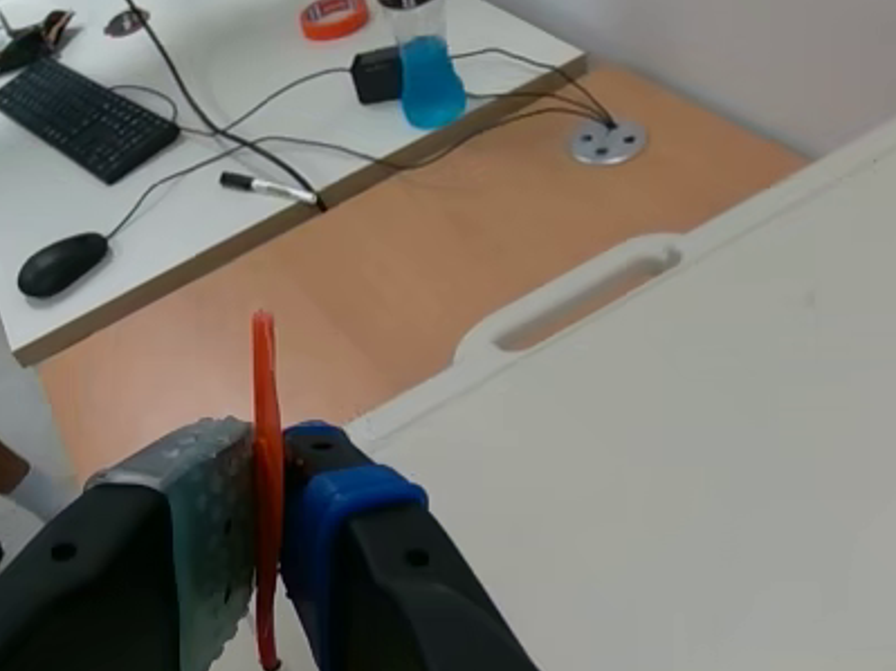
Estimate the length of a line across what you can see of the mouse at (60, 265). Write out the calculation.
Real size ≈ 10.5 cm
Opposite edges: (23, 290), (105, 235)
Size in the image = sqrt((105 - 23)^2 + (290 - 235)^2) = 99 px
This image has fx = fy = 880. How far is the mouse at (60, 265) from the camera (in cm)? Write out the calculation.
Depth = focal length * real size / size in the image = 880 * 10.5 / 99 = 93.3 cm
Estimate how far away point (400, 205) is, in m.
0.881
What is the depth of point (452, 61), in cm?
100.9
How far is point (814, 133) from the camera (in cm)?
75.8
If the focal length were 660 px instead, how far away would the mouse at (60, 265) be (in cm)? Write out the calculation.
Depth = focal length * real size / size in the image = 660 * 10.5 / 99 = 70.0 cm
